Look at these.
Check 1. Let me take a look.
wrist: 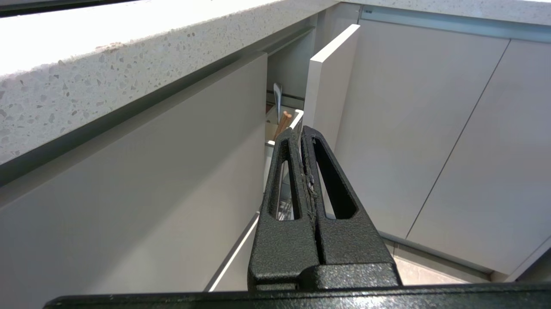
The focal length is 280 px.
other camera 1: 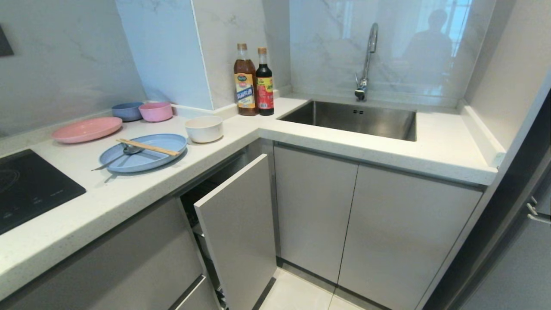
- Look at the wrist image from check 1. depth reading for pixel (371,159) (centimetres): 85.5
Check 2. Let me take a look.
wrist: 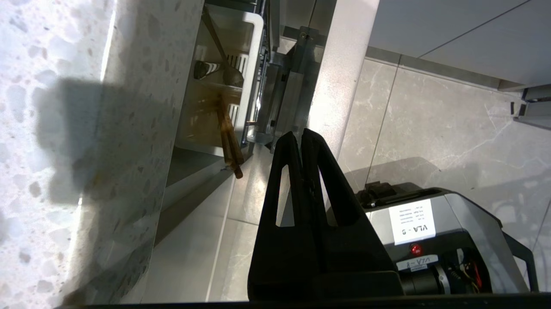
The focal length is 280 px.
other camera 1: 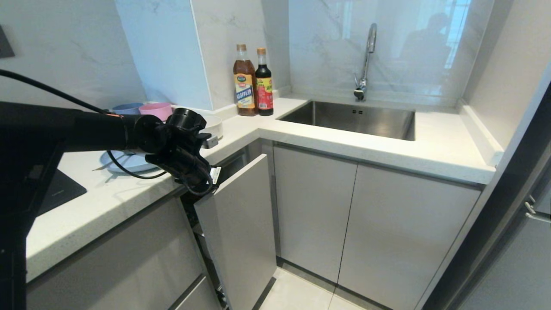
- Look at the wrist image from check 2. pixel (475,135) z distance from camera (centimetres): 89.5
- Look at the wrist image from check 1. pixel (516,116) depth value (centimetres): 63.3
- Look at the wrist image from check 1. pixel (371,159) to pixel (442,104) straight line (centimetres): 24.7
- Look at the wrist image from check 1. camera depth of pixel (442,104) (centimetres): 68.4
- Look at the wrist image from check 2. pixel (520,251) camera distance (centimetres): 72.3
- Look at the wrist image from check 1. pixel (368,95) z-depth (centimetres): 74.6
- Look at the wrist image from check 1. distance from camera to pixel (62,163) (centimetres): 18.8
